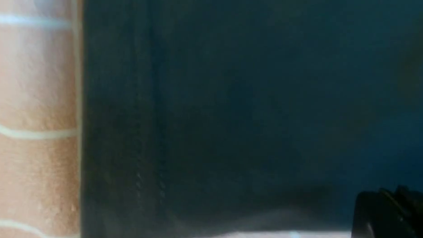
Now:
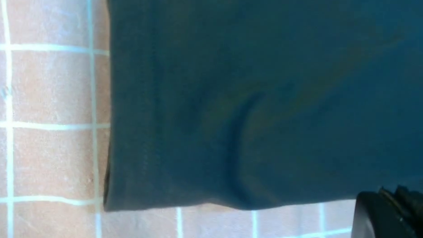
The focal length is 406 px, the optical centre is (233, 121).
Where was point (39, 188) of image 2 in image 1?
[8, 206]
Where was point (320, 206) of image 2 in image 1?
hidden
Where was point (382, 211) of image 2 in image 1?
on the gripper
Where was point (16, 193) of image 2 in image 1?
out of view
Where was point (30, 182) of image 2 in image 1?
out of view
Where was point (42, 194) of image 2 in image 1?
[13, 215]
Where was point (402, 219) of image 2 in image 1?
on the gripper
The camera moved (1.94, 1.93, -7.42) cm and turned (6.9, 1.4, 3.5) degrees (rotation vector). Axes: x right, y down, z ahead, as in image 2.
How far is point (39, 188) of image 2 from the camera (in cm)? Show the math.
Match in image 1: (8, 206)
Lens distortion: small
Without the rotation = (8, 206) rotated by (-6.9, -1.4, -3.5) degrees = (-6, 275)
Parallax in y = 275 - 188 = 87 px
Pixels from centre = 275 - 121 = 154 px
Depth = (focal length × move down - pixels from centre × move ahead) / parallax = (406 × 1.93 - 154 × (-7.42)) / 87 = (783.58 - (-1142.68)) / 87 = 1926.26 / 87 = 22.1 cm
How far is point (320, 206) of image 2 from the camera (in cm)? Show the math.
Match in image 1: hidden, so can't triangulate
Estimated depth ≈ 27.2 cm
